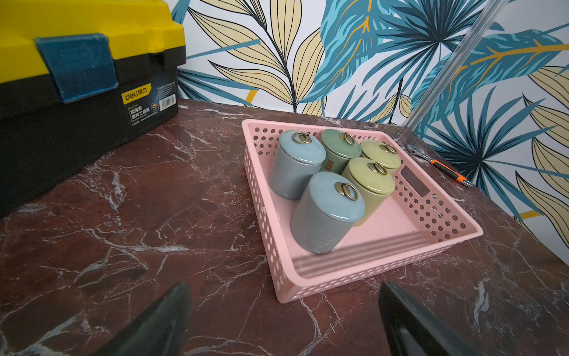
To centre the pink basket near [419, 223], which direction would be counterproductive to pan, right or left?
left
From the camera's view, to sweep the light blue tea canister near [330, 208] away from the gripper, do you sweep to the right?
yes
